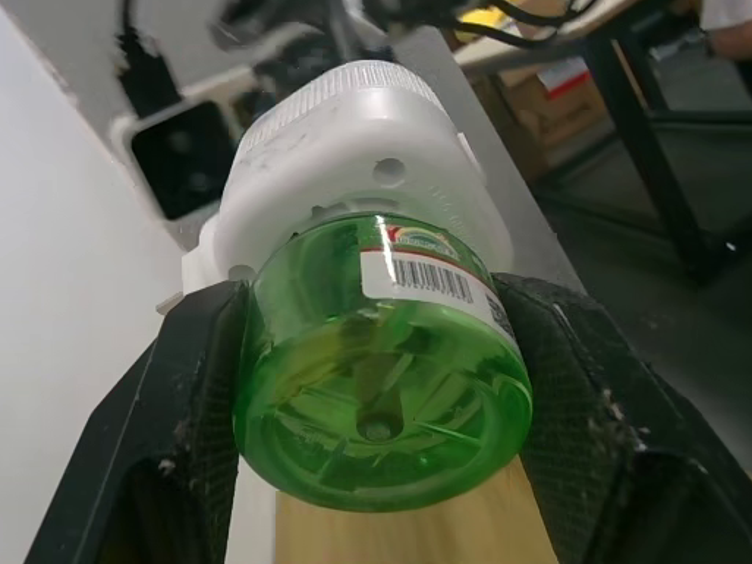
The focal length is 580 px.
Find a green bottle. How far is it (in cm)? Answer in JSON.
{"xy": [383, 399], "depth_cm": 8.0}
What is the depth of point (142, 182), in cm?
22.4
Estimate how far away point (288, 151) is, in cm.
10.8
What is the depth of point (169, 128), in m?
0.22
